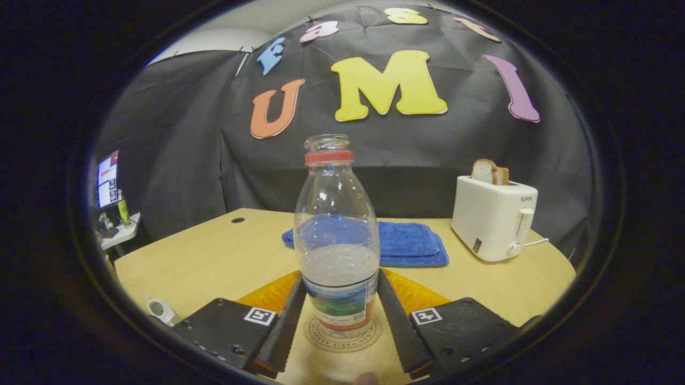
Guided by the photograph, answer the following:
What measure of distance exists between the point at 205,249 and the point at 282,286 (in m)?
0.378

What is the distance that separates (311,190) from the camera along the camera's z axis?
0.105 metres

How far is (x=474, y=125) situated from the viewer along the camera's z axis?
0.360m

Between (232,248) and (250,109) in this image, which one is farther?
(250,109)

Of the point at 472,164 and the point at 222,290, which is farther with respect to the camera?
the point at 472,164

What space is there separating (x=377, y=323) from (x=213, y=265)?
0.325 meters

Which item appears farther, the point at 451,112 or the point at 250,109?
the point at 250,109

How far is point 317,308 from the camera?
0.379 feet

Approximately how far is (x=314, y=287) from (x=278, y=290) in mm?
26

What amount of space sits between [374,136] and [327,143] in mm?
478

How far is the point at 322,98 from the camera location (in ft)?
1.766

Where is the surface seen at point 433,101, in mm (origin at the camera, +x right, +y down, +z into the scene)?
(287, -374, 393)

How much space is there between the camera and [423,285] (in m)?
0.214

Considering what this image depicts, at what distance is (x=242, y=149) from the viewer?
74.2 centimetres

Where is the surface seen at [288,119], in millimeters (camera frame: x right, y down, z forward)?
(-214, -417, 618)

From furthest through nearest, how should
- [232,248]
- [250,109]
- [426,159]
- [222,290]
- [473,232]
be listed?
[250,109] > [426,159] > [232,248] > [473,232] > [222,290]

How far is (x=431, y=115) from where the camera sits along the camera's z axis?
0.414 meters

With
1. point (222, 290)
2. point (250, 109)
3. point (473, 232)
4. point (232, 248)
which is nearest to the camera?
point (222, 290)

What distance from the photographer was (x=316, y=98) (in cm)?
54.8

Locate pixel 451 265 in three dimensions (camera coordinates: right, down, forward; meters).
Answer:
(0.190, 0.110, 0.245)

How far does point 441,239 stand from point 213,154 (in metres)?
1.123

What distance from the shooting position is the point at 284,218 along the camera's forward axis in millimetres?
561

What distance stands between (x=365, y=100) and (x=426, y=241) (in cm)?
51.7
